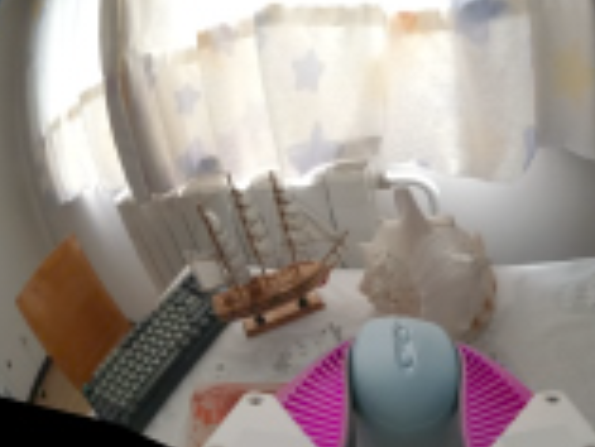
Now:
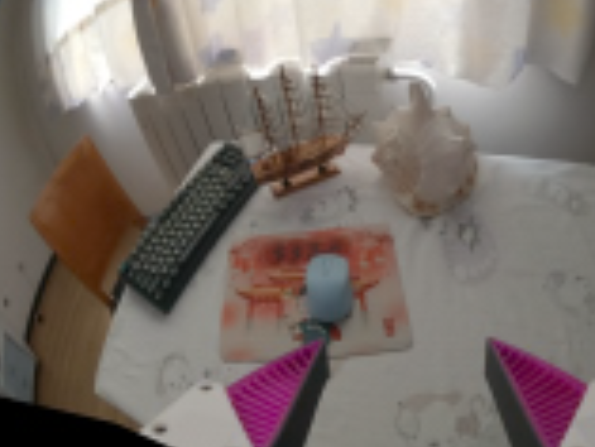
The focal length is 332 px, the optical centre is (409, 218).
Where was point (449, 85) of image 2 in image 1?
[452, 186]
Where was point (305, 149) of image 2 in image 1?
[275, 280]
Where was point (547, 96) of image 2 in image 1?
[567, 182]
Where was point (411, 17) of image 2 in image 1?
[398, 108]
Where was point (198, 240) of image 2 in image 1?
[157, 379]
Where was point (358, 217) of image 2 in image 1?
hidden
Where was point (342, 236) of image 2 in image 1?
hidden
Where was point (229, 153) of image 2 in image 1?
[199, 279]
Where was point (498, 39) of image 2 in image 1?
[502, 120]
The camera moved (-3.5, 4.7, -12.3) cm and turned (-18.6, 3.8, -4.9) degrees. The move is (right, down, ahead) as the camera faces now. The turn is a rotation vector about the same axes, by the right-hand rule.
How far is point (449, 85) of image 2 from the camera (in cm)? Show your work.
Same point in image 1: (452, 186)
Lens distortion: too large to triangulate
Depth ~ 79.4 cm
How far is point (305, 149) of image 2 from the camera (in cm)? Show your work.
Same point in image 1: (275, 280)
Lens distortion: too large to triangulate
Depth ~ 53.5 cm
